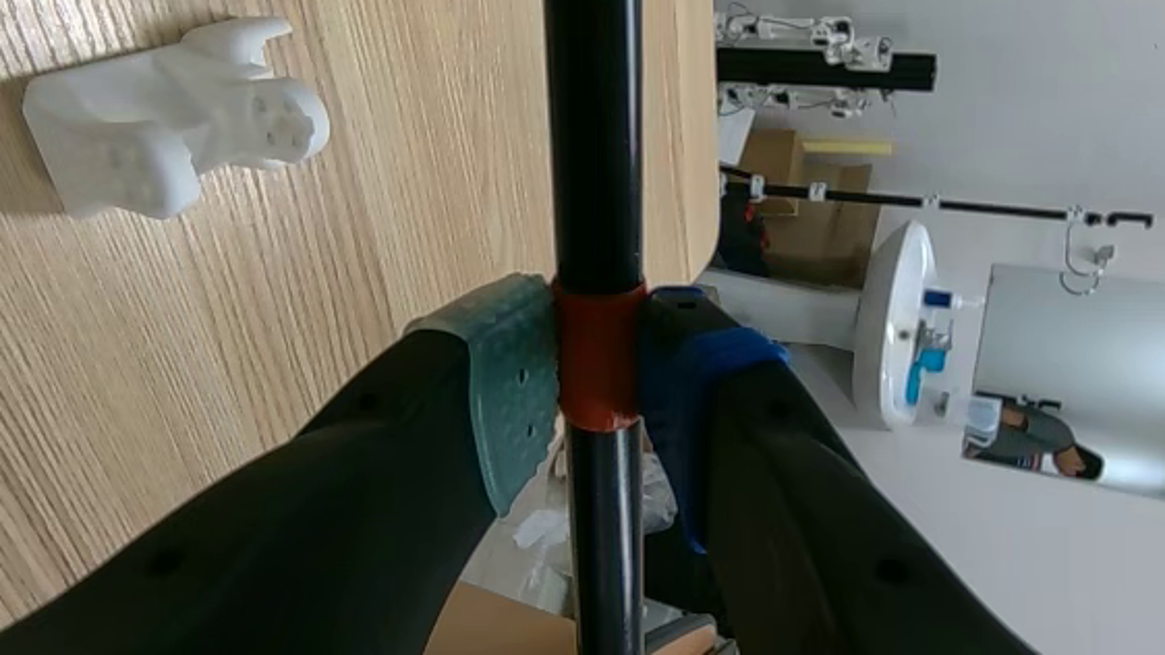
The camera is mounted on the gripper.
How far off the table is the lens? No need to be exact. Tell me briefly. The lens's height over the table is 255 millimetres.
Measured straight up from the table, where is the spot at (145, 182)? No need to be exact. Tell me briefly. Measured up from the table, the spot at (145, 182) is at 54 millimetres.
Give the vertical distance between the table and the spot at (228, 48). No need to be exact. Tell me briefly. The spot at (228, 48) is 22 millimetres above the table.
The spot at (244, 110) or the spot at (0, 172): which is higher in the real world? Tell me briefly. The one that's higher is the spot at (244, 110).
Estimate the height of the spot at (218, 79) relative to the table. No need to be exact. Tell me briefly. Measured up from the table, the spot at (218, 79) is at 29 millimetres.
